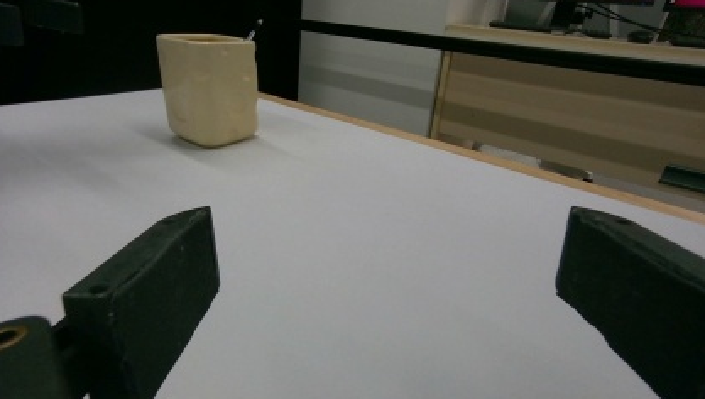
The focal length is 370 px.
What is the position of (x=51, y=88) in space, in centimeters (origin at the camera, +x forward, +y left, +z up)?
(96.1, 79.0, 29.1)

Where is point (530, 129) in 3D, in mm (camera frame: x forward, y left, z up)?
(1385, -674, 267)

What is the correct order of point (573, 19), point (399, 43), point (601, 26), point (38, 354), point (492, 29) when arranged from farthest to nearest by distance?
point (601, 26) > point (573, 19) > point (492, 29) > point (399, 43) > point (38, 354)

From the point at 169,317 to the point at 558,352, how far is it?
7.69 inches

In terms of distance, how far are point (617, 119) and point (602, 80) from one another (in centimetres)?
14.0

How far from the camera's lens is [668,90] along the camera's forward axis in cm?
109.7

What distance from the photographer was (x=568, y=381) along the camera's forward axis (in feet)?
0.575

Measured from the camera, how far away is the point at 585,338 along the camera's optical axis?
200mm

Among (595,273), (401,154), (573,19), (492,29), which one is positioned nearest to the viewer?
(595,273)

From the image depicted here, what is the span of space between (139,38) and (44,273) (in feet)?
3.710

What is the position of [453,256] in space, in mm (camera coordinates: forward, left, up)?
(261, -72, -40)

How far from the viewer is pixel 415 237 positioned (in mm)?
278

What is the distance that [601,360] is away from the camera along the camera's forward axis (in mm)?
187

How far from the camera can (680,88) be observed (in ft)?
3.540

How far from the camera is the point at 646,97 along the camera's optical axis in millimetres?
1136

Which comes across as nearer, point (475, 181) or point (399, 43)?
point (475, 181)

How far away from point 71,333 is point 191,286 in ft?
0.077

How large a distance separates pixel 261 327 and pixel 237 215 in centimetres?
11.7

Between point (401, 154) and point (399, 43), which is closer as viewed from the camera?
point (401, 154)

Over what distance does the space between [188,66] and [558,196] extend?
1.275 ft

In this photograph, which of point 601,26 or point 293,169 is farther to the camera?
point 601,26

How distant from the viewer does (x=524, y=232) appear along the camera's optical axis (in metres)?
0.297

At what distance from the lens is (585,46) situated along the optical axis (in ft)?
3.786
